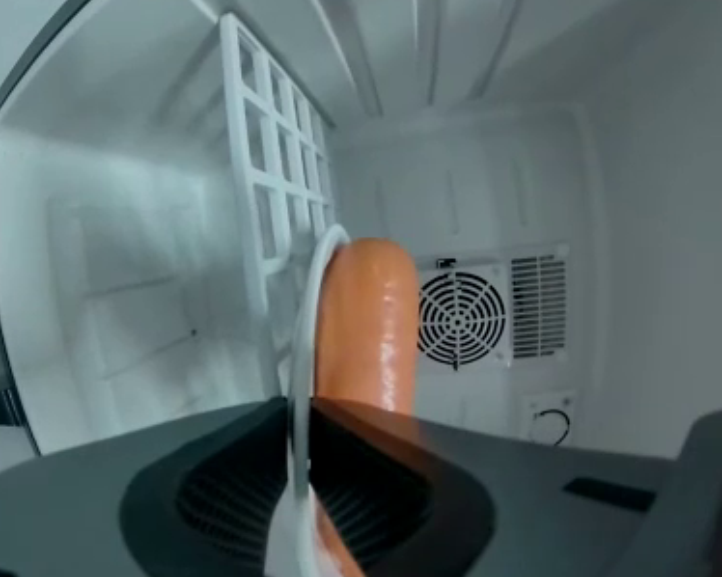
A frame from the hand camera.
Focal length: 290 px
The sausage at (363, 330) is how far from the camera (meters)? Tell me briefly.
The z-distance from the camera to the sausage at (363, 330) is 0.125m.

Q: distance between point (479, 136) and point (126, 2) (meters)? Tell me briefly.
The actual distance between point (479, 136) and point (126, 2) is close to 0.256m.

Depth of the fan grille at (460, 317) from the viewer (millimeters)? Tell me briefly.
The fan grille at (460, 317) sits 251mm from the camera.

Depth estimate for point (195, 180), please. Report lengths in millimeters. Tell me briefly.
Relative to the camera, point (195, 180) sits at a depth of 262mm.

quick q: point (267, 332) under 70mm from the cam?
No

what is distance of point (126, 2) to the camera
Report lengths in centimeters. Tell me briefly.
Point (126, 2) has a depth from the camera of 5.3cm.

